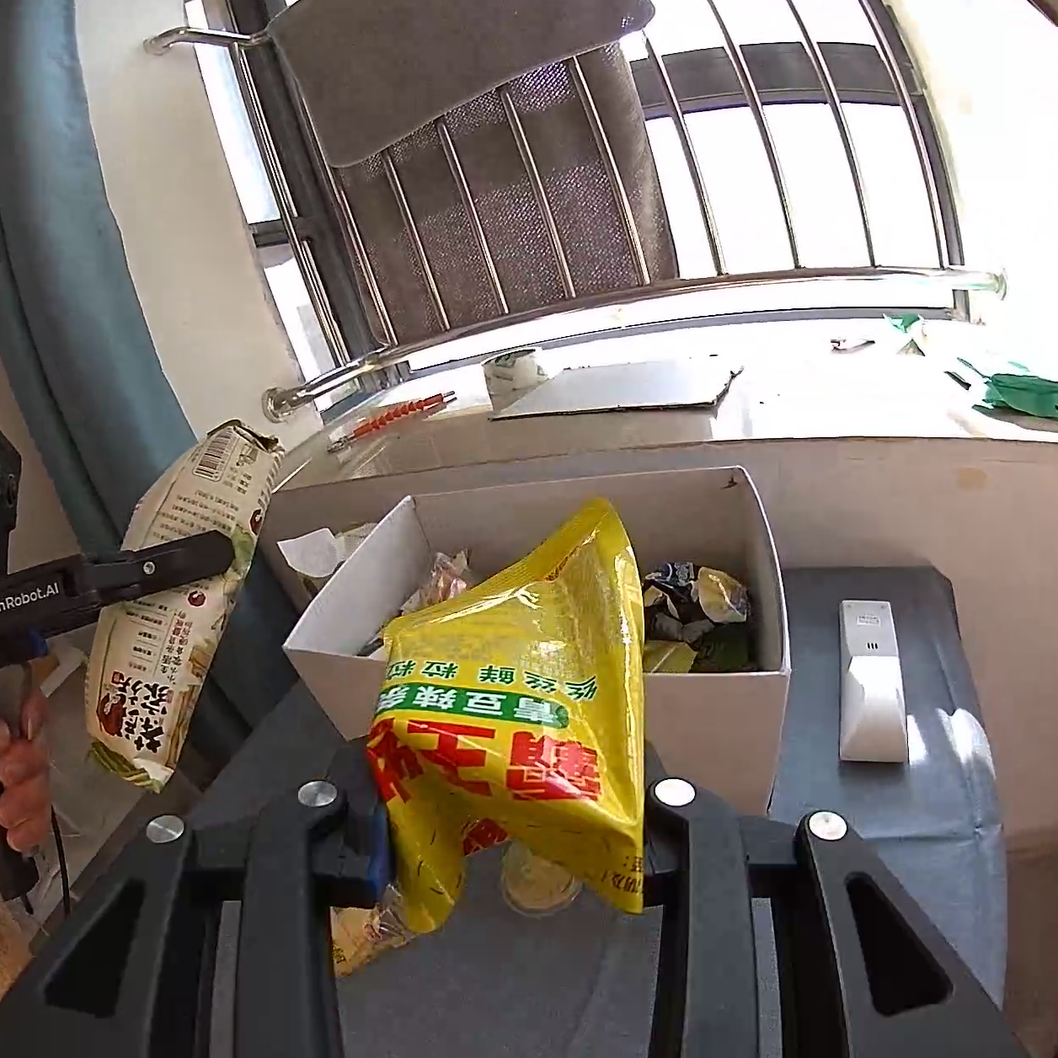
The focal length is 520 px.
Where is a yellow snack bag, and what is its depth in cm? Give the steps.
Pixel: (511, 703)
Edges: (371, 728), (643, 703)
Apparent span = √((643 - 371)² + (728 - 703)²) = 273 px
True span ≈ 4.8 cm
Depth = focal length · true span / apparent span = 520 · 4.8 / 273 = 9.1 cm
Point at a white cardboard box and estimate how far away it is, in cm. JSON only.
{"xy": [713, 730], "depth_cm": 20.3}
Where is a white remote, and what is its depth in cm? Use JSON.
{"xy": [872, 734], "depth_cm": 22.9}
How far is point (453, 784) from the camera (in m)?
0.080
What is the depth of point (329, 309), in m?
0.957
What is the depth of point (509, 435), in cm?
54.4
